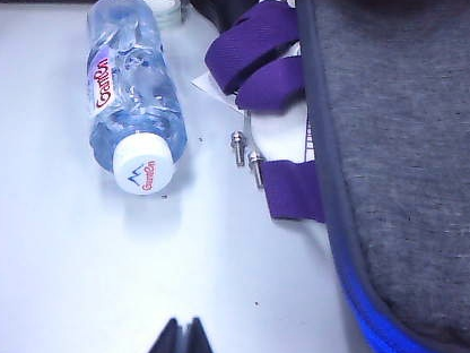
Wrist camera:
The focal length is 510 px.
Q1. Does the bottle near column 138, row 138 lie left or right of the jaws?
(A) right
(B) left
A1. B

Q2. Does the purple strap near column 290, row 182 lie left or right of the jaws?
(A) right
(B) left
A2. A

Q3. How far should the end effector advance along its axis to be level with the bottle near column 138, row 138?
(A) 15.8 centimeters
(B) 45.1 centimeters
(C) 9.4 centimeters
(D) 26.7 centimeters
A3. A

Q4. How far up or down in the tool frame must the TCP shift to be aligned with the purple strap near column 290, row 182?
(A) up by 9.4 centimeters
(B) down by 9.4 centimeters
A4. B

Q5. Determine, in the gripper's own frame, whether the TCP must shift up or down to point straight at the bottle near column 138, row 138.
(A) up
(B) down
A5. B

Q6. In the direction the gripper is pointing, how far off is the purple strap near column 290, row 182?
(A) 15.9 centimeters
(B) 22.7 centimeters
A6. A

